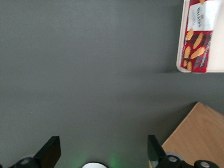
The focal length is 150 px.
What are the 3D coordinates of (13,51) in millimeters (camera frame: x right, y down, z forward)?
(-380, -125, 586)

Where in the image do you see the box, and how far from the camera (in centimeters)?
[200,35], 42.7 centimeters

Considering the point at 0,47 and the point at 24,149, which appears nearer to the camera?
the point at 0,47

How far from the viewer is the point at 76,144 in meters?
0.70

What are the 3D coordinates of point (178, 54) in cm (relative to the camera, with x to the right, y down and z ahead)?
(23.2, -10.4, 52.0)

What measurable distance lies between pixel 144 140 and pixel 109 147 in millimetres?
165

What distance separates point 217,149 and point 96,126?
0.44 metres

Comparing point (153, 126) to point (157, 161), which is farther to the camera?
point (153, 126)

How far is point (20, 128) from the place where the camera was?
70.8 cm

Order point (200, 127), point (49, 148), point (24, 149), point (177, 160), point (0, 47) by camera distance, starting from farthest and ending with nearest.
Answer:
1. point (24, 149)
2. point (0, 47)
3. point (200, 127)
4. point (49, 148)
5. point (177, 160)

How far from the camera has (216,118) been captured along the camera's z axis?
456mm

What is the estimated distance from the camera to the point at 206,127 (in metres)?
0.47

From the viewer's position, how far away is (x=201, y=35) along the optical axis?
42.3 cm

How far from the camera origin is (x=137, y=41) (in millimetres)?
525

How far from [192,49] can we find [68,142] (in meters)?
0.65

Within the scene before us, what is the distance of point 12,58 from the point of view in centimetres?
59.6

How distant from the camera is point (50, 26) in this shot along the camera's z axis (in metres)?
0.54

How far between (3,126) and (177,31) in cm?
85.9
